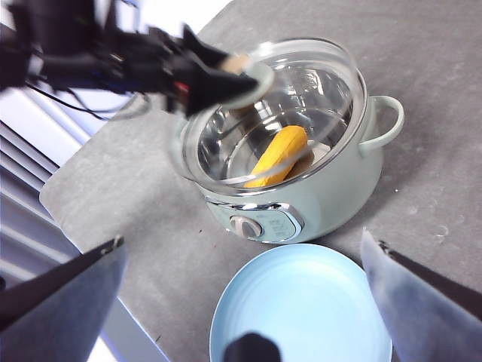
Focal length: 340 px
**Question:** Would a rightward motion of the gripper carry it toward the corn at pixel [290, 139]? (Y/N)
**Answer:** Y

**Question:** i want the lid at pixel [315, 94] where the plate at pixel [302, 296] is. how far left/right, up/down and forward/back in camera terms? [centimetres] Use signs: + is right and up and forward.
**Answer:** [-3.0, -25.9, -7.2]

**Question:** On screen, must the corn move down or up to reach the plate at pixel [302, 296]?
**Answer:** down

